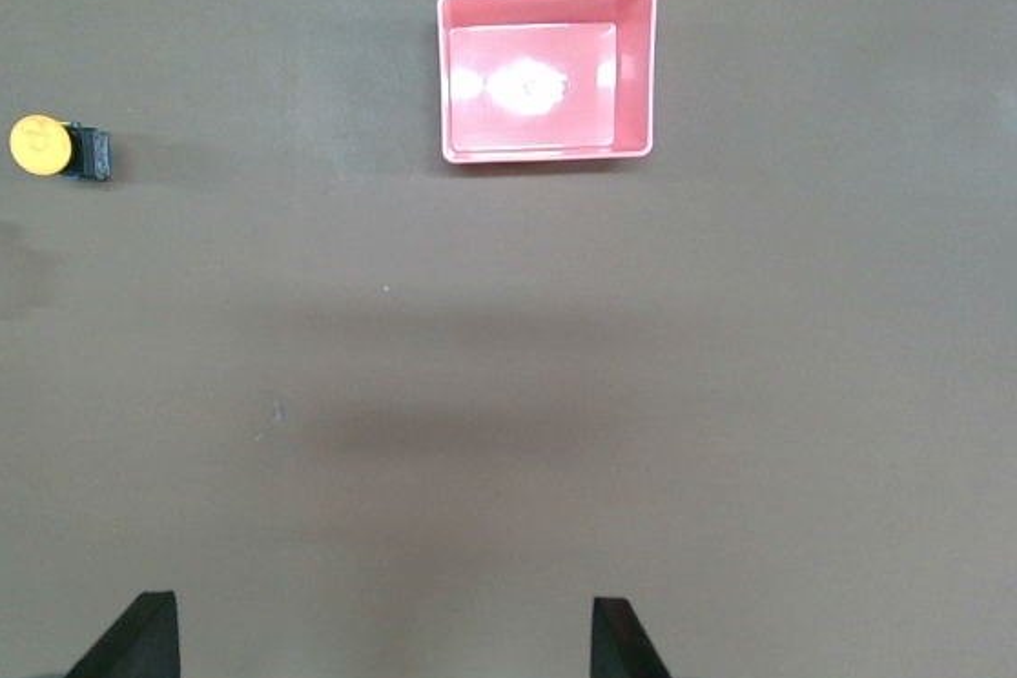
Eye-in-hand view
### Which way should the yellow cap at column 39, row 141 be pushed to move it toward the middle of the photo, right or left?
Right

### To set a sponge in the same half of the image as the yellow cap at column 39, row 141, should the robot put it in the left or right half?
Left

### Would a sticker reading 'bigger of the pair' be misplaced if it went on the yellow cap at column 39, row 141 rather than the pink box at column 545, row 64?
Yes

### Suppose the pink box at column 545, row 64 and the yellow cap at column 39, row 141 traded containers that were each made to measure. Which would end up with spare room, the yellow cap at column 39, row 141 or the pink box at column 545, row 64?
The yellow cap

